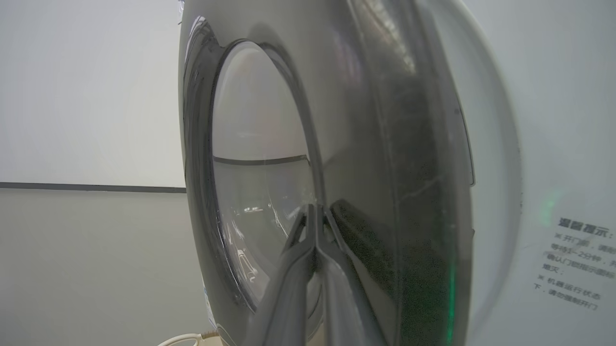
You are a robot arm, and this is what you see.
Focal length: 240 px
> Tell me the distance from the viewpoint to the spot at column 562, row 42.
approx. 8.7 centimeters
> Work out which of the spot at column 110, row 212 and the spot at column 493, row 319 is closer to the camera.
the spot at column 493, row 319
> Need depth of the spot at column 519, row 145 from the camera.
approx. 10.1 centimeters
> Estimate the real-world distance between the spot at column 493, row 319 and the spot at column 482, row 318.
approx. 0.6 centimeters
